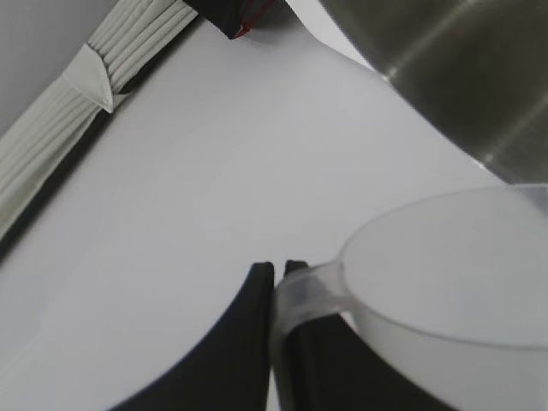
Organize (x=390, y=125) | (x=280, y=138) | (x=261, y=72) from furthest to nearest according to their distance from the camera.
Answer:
(x=261, y=72) → (x=280, y=138) → (x=390, y=125)

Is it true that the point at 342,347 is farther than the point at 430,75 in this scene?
No

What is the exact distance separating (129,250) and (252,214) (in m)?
0.272

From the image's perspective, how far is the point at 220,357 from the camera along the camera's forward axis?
0.247 feet

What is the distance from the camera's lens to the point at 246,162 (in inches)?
29.99

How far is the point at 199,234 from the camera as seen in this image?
0.729m

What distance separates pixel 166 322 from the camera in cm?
66.7

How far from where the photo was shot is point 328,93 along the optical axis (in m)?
0.738

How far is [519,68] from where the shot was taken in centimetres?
19.4

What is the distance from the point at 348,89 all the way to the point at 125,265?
19.56 inches

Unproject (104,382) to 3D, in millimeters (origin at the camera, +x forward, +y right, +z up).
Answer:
(679, -272, -289)

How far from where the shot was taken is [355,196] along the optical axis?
0.595 metres

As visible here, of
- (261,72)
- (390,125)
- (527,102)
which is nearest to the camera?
(527,102)

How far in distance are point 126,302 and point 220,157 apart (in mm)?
297

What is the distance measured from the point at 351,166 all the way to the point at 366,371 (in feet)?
1.856

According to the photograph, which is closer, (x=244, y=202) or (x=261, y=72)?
(x=244, y=202)

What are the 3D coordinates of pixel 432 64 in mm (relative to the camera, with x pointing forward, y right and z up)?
(207, 71, 60)

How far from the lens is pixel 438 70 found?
0.206 meters

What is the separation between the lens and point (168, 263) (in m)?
0.732

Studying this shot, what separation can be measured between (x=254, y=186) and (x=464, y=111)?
20.83 inches

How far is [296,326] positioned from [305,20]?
801 mm

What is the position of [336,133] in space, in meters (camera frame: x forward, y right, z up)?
(0.680, 0.084, 0.094)

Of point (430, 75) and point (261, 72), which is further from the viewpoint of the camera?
point (261, 72)
